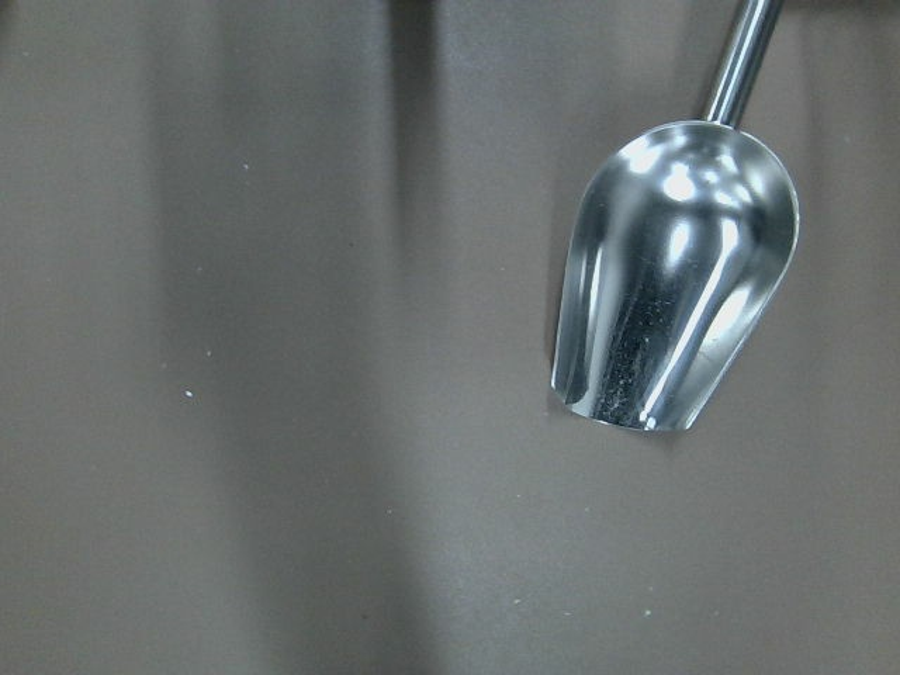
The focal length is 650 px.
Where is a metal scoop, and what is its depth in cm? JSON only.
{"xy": [685, 235], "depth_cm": 29.6}
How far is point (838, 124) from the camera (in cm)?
32.1
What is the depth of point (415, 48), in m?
0.32
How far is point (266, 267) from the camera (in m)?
0.33
